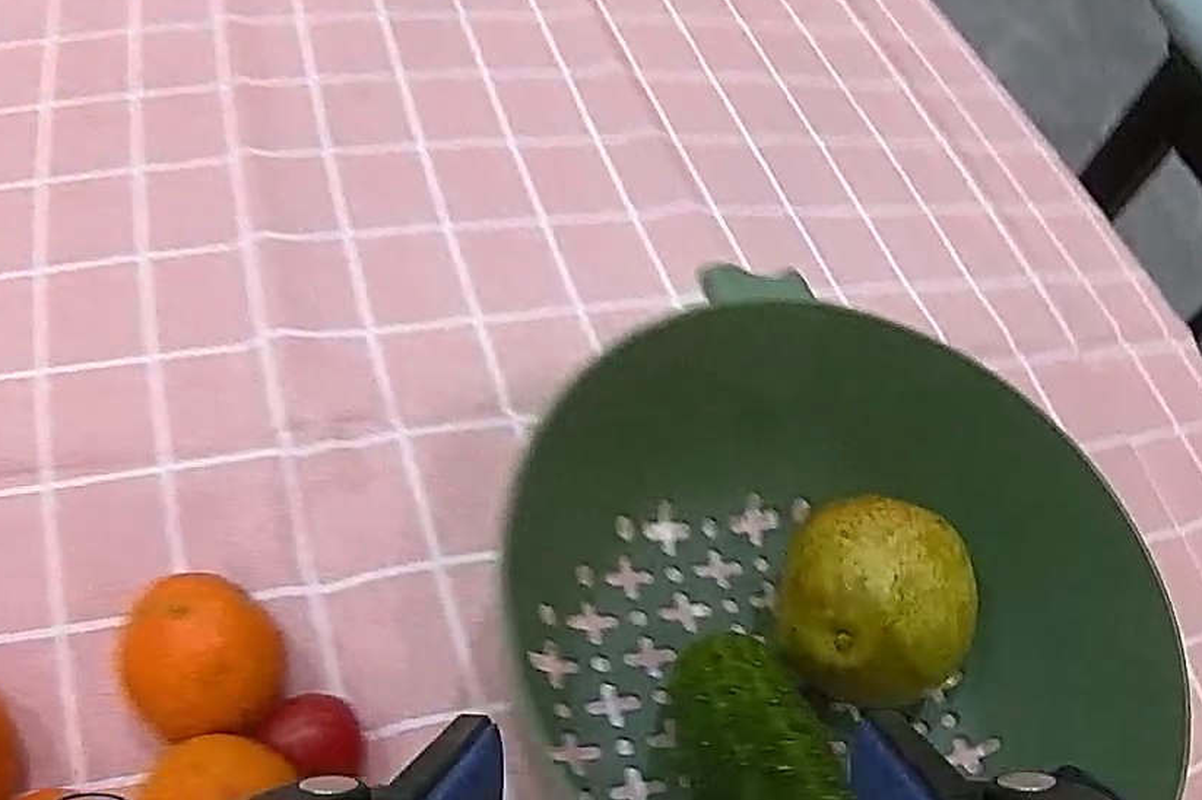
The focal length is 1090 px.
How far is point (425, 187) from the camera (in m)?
0.406
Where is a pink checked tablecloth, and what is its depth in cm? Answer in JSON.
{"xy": [85, 161], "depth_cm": 36.2}
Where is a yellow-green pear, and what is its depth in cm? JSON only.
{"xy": [879, 600], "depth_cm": 29.5}
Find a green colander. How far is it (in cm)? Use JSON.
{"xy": [1049, 438], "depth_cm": 32.2}
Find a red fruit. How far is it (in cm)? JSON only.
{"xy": [314, 735], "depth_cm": 26.0}
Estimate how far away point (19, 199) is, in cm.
34.4
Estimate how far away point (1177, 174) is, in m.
1.485
